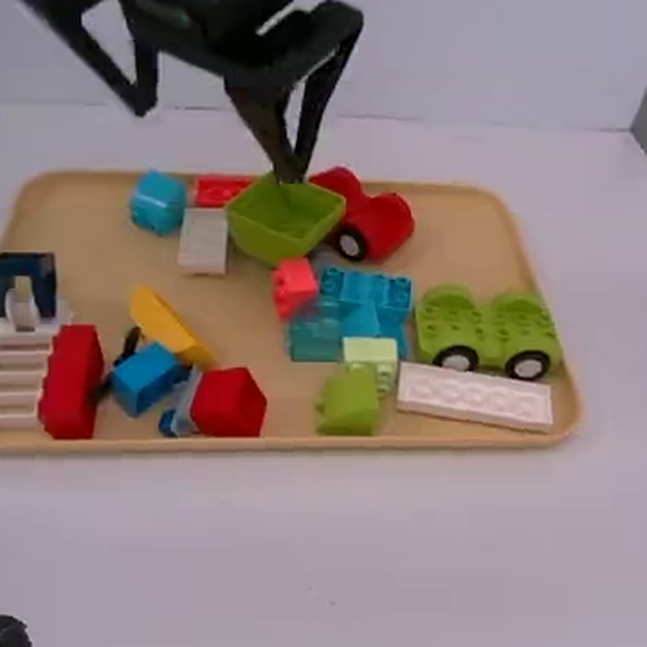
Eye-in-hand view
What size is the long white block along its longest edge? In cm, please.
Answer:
9.6
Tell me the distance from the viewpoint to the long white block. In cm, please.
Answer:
43.3
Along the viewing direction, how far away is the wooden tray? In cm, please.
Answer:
41.5
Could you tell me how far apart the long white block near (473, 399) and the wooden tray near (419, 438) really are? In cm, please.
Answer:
4.5
